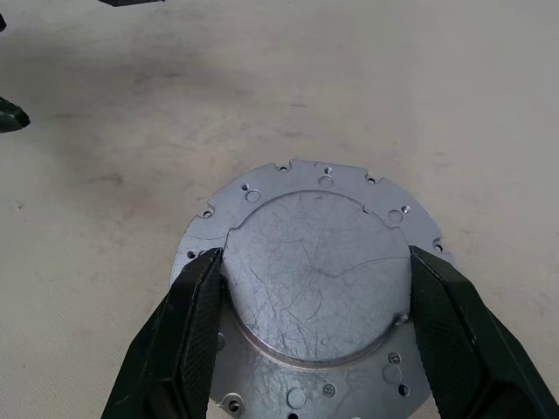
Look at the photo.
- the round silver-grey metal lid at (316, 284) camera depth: 9.3 centimeters
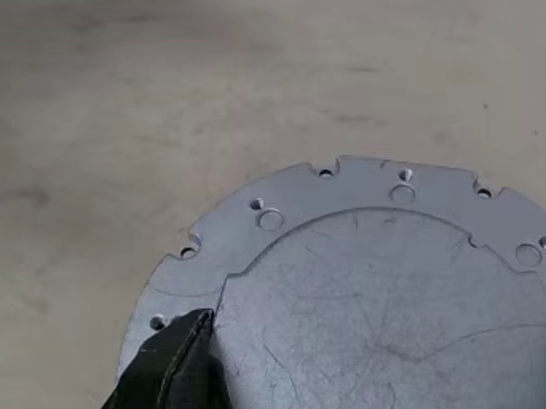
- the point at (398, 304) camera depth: 9.8 centimeters
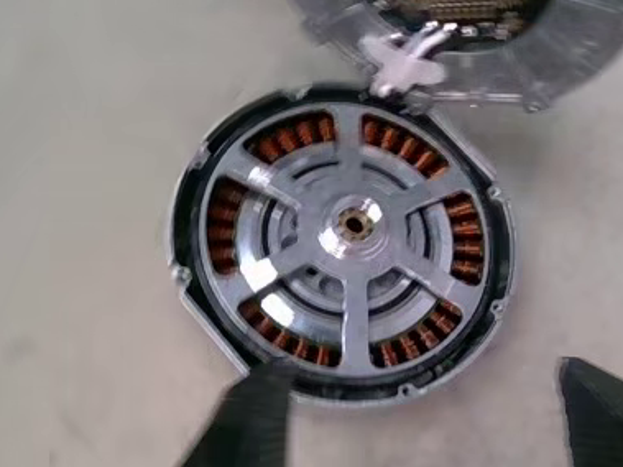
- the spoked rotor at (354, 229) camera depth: 17.5 centimeters
